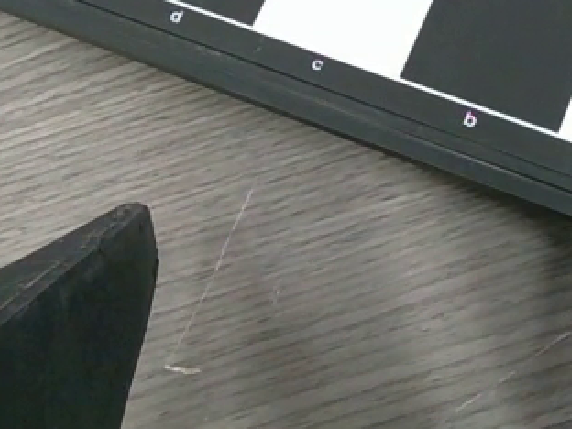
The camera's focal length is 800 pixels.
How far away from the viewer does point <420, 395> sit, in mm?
Approximately 172 millimeters.
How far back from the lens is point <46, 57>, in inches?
Approximately 8.3 inches.
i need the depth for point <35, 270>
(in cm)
Approximately 11.5 centimeters.
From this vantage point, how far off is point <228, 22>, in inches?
Approximately 7.1 inches.
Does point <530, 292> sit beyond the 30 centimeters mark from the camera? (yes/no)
No.
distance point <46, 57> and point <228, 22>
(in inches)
Approximately 2.3 inches.
